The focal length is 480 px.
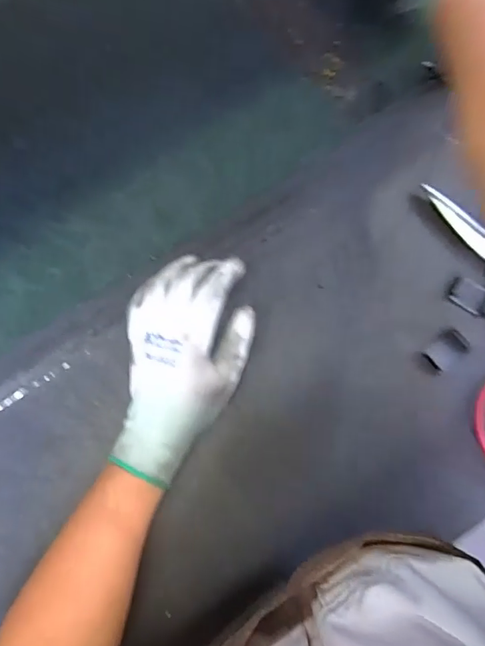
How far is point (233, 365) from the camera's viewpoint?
0.371 metres

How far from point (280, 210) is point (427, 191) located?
5.24 inches

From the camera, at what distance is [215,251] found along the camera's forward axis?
17.41 inches

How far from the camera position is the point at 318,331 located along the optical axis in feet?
1.433

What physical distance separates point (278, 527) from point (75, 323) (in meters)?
0.244

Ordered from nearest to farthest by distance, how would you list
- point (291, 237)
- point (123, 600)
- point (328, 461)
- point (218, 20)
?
point (123, 600), point (328, 461), point (291, 237), point (218, 20)

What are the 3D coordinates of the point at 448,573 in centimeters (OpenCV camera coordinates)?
(9.2, 11.4, 21.9)

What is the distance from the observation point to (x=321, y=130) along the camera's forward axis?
0.472 m

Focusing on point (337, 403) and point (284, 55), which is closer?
point (337, 403)

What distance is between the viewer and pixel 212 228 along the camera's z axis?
0.446 meters

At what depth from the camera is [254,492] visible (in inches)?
15.41

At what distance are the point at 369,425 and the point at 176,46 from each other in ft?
1.308

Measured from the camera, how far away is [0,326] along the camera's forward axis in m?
0.406

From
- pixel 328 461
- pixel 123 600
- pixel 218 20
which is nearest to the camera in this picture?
pixel 123 600

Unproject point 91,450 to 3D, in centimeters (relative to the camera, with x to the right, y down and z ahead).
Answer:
(-12.9, 10.9, 39.1)

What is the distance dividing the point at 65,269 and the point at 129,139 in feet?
0.448

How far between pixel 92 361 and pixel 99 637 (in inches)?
8.32

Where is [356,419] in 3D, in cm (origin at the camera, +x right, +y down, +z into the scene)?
(9.7, 8.5, 41.9)

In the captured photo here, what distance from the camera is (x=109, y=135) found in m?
0.451

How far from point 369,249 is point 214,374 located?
7.78 inches

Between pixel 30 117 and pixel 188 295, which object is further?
pixel 30 117

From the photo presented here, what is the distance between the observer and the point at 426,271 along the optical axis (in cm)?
45.1
